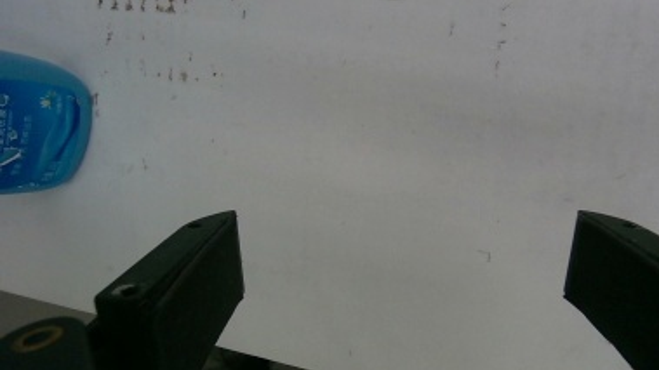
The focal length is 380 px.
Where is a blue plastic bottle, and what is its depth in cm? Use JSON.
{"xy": [44, 96], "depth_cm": 23.5}
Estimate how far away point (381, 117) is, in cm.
22.2
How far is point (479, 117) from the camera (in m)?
0.210
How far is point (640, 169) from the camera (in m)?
0.196
